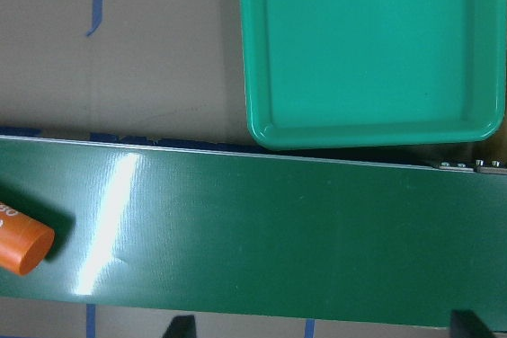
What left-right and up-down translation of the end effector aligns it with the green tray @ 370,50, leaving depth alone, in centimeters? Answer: 6.9 cm right, 15.0 cm up.
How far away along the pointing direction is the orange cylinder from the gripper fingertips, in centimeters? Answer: 19.6 cm.
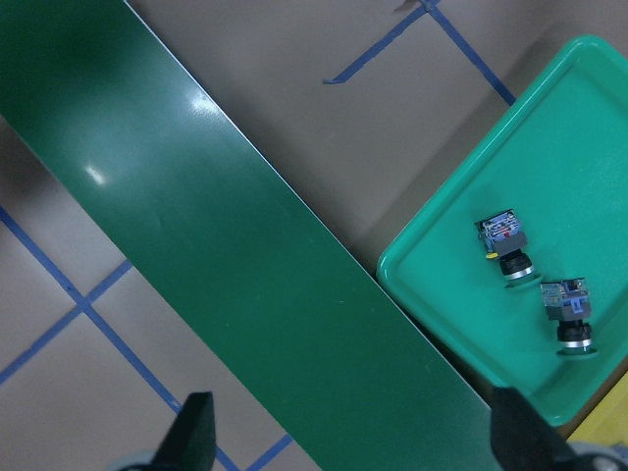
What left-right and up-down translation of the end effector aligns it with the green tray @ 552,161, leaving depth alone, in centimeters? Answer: 23.4 cm right, 9.9 cm up.
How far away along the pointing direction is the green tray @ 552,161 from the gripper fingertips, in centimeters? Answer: 32.8 cm.
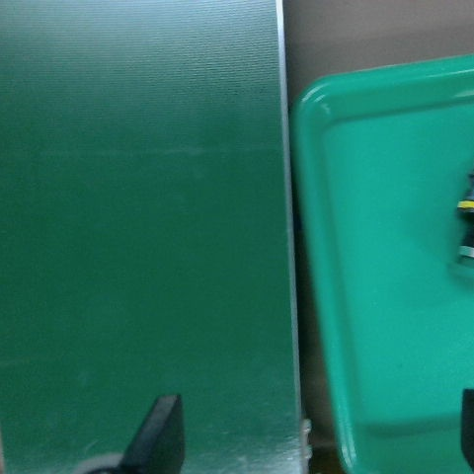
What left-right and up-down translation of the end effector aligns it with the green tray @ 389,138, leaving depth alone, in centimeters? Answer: 4.8 cm right, 10.2 cm up.
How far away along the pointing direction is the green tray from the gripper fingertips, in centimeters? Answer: 11.7 cm.
